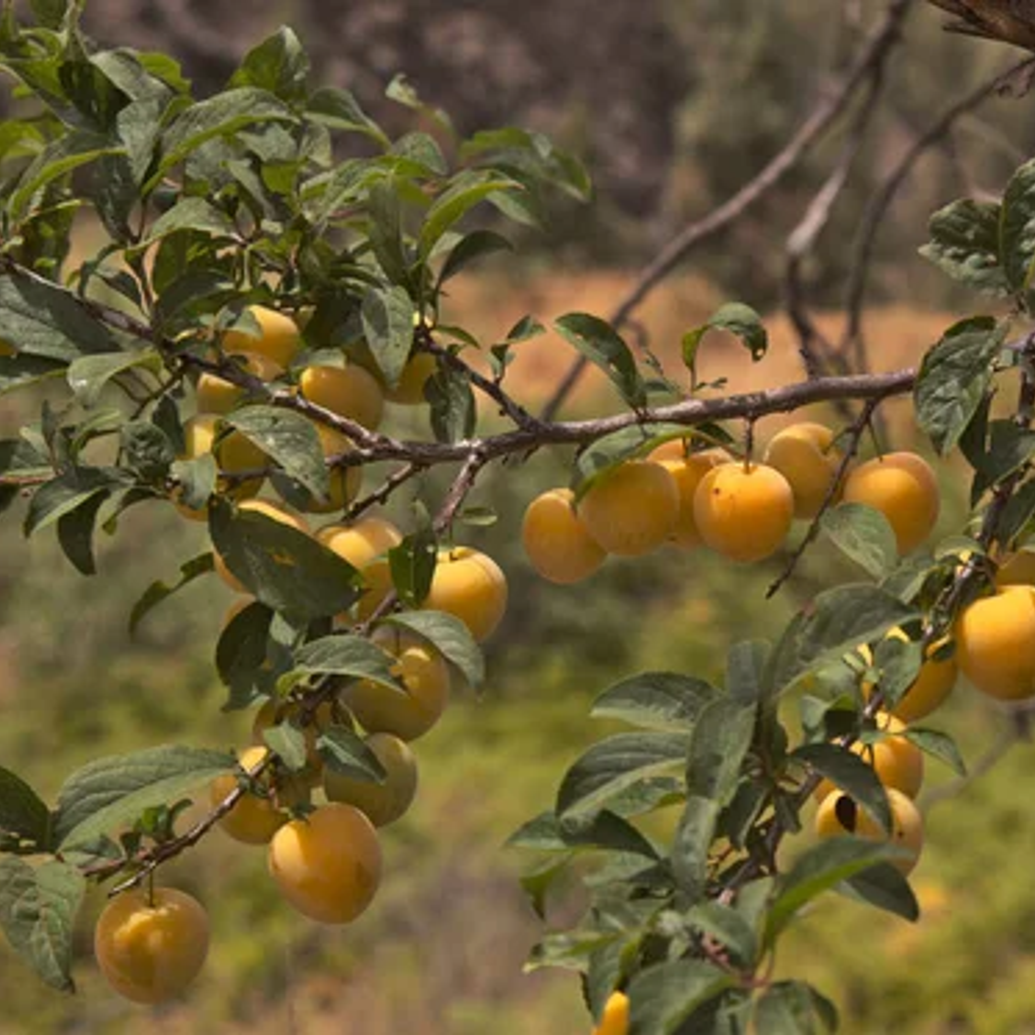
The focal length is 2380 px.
Operator: How far does the yellow fruit @ 328,864 lie from the point of view of this shot? (in inches) Answer in a sentence.
Robot: The yellow fruit @ 328,864 sits about 22.7 inches away.
Operator: Distance from the cluster of yellow fruit @ 722,503 to the yellow fruit @ 328,864? (in inches) Answer in a sentence.
Robot: I get 5.4 inches.
Operator: How much distance separates the camera from point 298,794? (in inches) Answer in a sentence.
Robot: The depth is 23.1 inches.
Operator: distance from point 298,794 to the green leaf @ 129,789? (in inches) Tell me briefly.
Robot: About 1.8 inches, straight-line.
Operator: What is the depth value of the green leaf @ 129,789? (in inches) Tell me briefly.
Robot: Estimated at 21.9 inches.
Operator: Find the distance between the cluster of yellow fruit @ 722,503 and the camera. (in inches) Tell me briefly.
Robot: 24.3 inches.
Operator: Of point 59,822 and point 212,309, which lies nearer to the camera? Answer in a sentence.
Robot: It's point 59,822.
